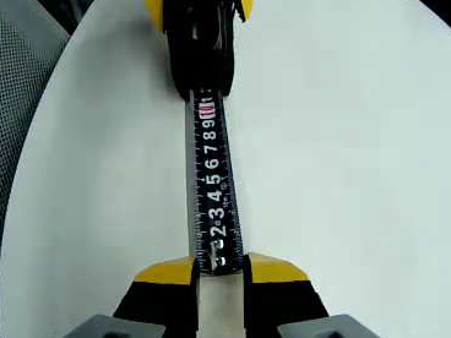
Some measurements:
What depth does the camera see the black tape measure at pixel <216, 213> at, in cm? About 13.4 centimetres.
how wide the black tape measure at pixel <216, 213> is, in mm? That'd be about 22 millimetres.
